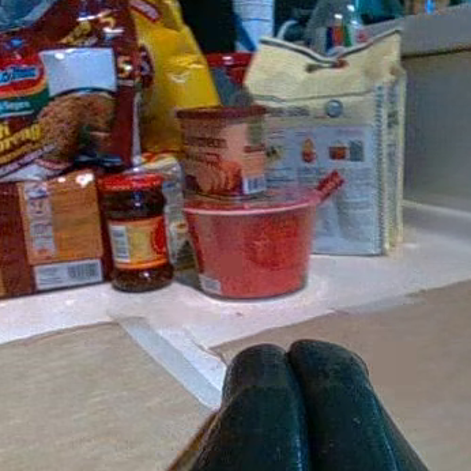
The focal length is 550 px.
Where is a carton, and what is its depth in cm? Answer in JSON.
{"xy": [4, 238], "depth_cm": 50.1}
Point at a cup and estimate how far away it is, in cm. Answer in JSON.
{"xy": [249, 249], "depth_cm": 46.1}
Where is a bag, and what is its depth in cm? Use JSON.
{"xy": [31, 89], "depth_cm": 47.4}
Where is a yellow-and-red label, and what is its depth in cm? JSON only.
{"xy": [135, 232], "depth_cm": 50.3}
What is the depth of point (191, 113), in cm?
49.6
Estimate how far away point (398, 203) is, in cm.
59.9
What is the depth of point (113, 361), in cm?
38.3
